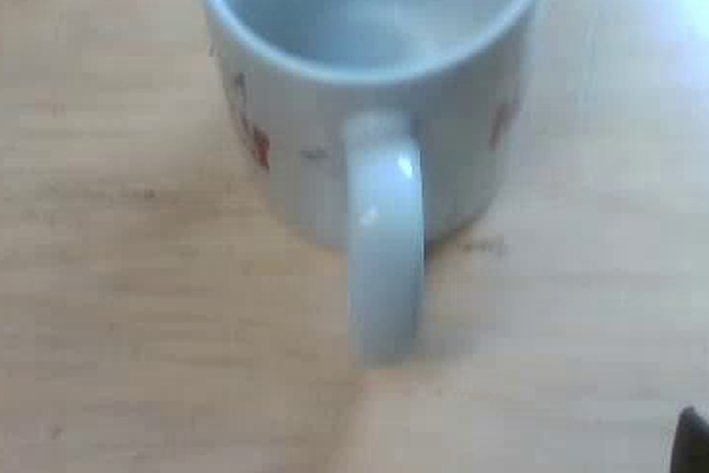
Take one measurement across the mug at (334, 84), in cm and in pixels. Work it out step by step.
Actual span ≈ 7.1 cm
Edges: (223, 84), (524, 84)
Apparent span = 524 − 223 = 301 px
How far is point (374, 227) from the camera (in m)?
0.26
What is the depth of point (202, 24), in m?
0.37
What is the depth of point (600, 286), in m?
0.32
